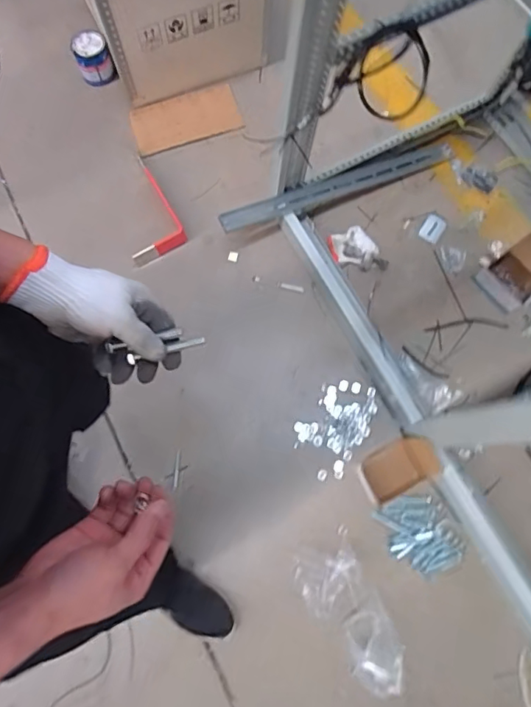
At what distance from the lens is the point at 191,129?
139.4 centimetres

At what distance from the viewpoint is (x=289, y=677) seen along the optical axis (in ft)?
4.10

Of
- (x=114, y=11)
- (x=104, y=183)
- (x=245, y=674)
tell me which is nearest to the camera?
(x=114, y=11)

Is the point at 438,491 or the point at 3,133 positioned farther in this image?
the point at 3,133

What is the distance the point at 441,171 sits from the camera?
4.604 ft

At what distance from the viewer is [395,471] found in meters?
1.27

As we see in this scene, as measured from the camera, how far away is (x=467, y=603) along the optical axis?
1.25m

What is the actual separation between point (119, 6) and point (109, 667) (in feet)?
4.80

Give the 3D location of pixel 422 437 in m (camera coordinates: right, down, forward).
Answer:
(0.345, 0.174, 1.219)

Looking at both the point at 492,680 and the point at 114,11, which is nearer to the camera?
the point at 114,11

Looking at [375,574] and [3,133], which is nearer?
[375,574]

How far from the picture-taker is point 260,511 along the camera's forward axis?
4.167 feet

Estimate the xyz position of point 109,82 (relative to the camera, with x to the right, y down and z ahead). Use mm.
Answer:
(-486, -840, 1455)

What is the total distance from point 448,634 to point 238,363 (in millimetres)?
732

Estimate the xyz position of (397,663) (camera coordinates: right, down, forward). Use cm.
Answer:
(26.9, 62.8, 122.7)

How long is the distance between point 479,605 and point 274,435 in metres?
0.55

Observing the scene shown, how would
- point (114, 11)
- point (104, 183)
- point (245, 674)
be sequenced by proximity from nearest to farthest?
1. point (114, 11)
2. point (245, 674)
3. point (104, 183)

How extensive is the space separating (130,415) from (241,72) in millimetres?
1039

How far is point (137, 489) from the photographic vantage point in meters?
0.46

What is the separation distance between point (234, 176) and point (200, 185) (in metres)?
0.10

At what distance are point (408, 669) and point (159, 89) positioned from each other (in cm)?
153.0

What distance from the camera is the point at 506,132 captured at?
142.7 centimetres

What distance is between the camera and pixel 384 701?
49.07 inches
